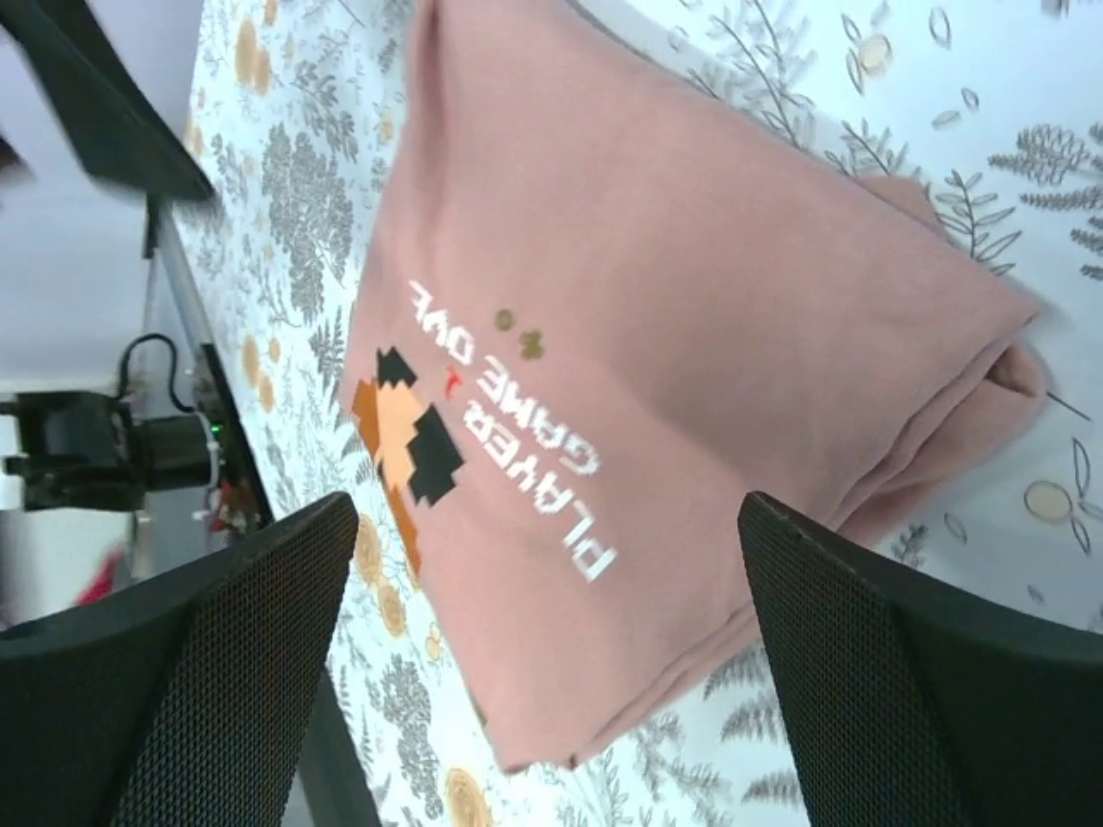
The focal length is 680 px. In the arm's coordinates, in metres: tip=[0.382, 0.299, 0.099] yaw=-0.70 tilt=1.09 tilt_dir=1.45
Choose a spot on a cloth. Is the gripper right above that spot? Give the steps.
Cloth: pixel (610, 293)
Spot straight below the gripper: (680, 488)
Error right in the picture ≈ -0.020 m
Error up in the picture ≈ 0.053 m
Picture right, in the arm's axes = (cos(yaw), sin(yaw)) = (cos(-0.70), sin(-0.70)) = (0.765, -0.644)
Picture up, in the arm's axes = (-sin(yaw), cos(yaw)) = (0.644, 0.765)
Move = error right × picture right + error up × picture up = -0.020 × (0.765, -0.644) + 0.053 × (0.644, 0.765) = (0.019, 0.053) m
Goal = tip + move = (0.382, 0.299) + (0.019, 0.053) = (0.401, 0.352) m
Distance to move = √(0.019² + 0.053²) = 0.056 m
Lined up (within 0.02 m)? 0.056 ≥ 0.02, so no
